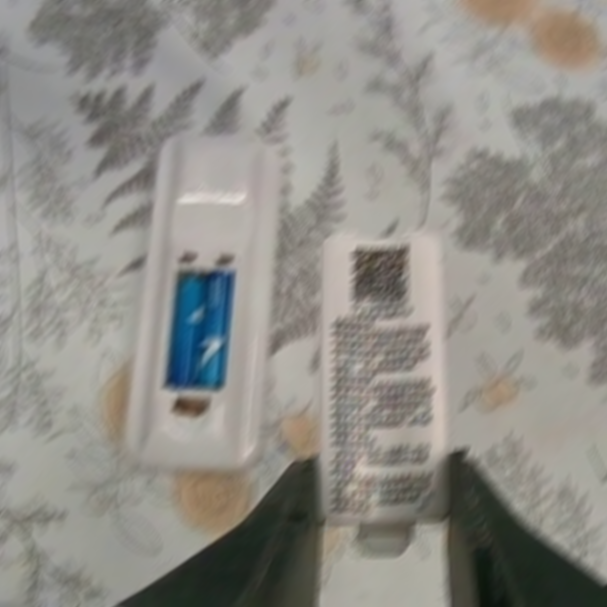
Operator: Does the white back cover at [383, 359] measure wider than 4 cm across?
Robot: nope
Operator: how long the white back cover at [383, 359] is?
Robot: roughly 5 cm
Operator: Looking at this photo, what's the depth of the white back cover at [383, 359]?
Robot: roughly 15 cm
